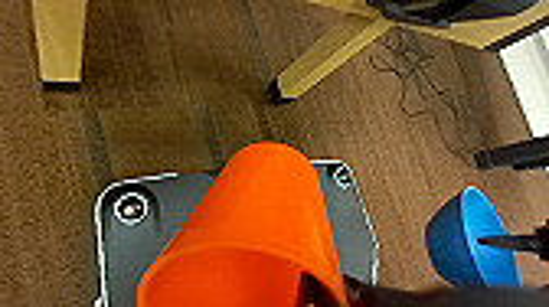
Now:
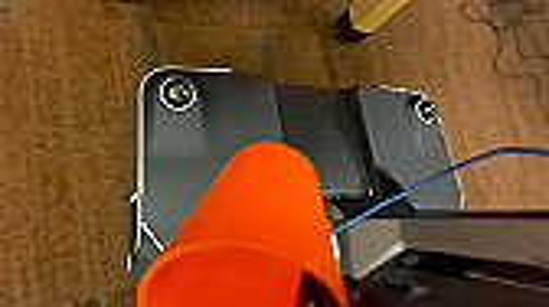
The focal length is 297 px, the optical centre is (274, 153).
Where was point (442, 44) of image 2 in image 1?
[359, 93]
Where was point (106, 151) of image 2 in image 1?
[57, 244]
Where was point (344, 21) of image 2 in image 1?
[273, 89]
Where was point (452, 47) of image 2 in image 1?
[367, 95]
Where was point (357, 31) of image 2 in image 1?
[285, 98]
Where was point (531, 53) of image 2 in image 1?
[429, 92]
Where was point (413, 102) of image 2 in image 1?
[331, 171]
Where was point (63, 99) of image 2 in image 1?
[8, 200]
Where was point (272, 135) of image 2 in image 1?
hidden
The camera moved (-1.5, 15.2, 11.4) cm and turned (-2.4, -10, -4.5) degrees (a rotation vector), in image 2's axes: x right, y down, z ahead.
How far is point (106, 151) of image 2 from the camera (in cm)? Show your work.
In image 1: (57, 244)
Lens distortion: small
Corrected for the turn = (57, 244) rotated by (2.4, 10, 4.5) degrees = (125, 209)
Shift in y = 209 - 151 = 58 px
Pixels from centre = 209 - 153 = 56 px
Depth = (focal length * move down - pixels from centre * move ahead) / shift = (297 * 15.2 - 56 * 11.4) / 58 = (4514.4 - 638.4) / 58 = 3876 / 58 = 66.8 cm
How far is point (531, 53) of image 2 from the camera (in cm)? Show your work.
In image 1: (429, 92)
Lens distortion: small
Corrected for the turn = (429, 92) rotated by (2.4, 10, 4.5) degrees = (510, 87)
Shift in y = 87 - 53 = 34 px
Pixels from centre = 87 - 153 = -66 px
Depth = (focal length * move down - pixels from centre * move ahead) / shift = (297 * 15.2 - (-66) * 11.4) / 34 = (4514.4 - (-752.4)) / 34 = 5266.8 / 34 = 154.9 cm
